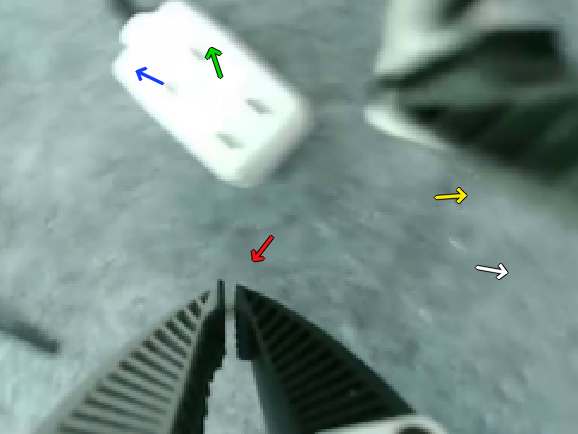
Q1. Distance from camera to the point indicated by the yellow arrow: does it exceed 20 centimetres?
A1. no

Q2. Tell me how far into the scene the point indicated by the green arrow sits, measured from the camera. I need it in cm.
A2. 11.6 centimetres

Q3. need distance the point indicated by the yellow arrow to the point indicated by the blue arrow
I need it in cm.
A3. 8.7 centimetres

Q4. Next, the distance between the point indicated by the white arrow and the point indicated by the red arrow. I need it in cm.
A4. 6.5 centimetres

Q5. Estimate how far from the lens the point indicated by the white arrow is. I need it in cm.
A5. 12.6 centimetres

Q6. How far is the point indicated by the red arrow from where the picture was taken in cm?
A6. 13.1 centimetres

